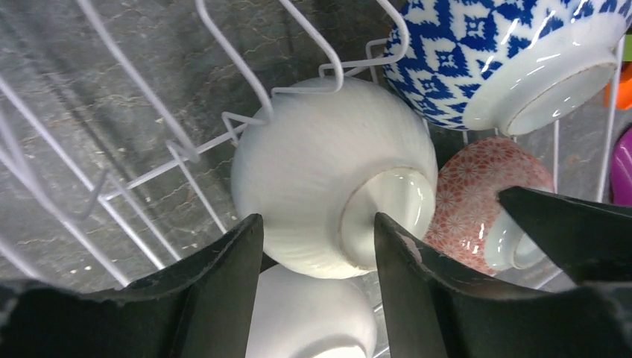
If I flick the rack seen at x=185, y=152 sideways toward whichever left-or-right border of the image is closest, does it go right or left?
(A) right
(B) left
B
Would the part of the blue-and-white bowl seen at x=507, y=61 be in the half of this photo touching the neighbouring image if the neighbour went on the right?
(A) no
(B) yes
B
